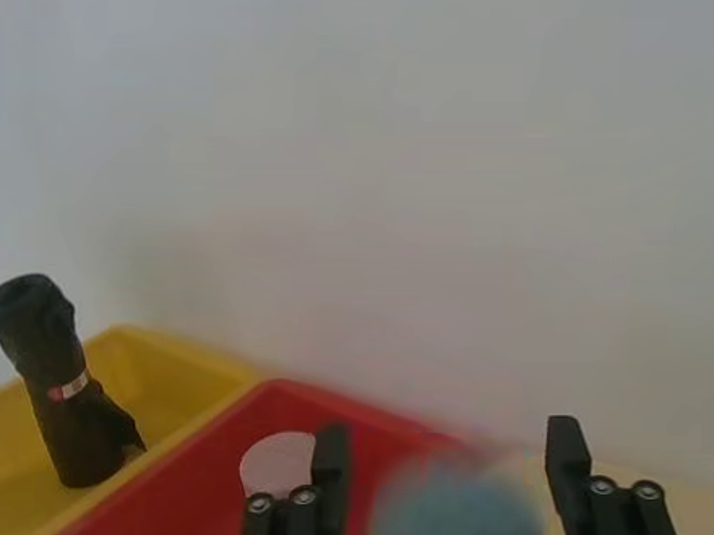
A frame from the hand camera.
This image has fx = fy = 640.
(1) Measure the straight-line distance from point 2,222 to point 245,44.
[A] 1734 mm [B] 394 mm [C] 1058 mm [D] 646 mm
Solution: [B]
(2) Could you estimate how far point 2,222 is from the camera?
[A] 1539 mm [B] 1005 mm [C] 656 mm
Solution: [C]
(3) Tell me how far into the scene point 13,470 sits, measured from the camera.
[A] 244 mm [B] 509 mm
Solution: [B]
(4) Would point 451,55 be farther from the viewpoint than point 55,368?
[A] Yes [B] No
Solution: [B]
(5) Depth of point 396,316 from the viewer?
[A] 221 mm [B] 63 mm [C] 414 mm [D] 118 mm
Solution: [C]
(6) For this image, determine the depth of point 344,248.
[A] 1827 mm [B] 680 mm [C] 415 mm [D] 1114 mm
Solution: [C]
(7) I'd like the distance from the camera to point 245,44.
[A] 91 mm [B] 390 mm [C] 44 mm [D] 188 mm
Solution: [B]
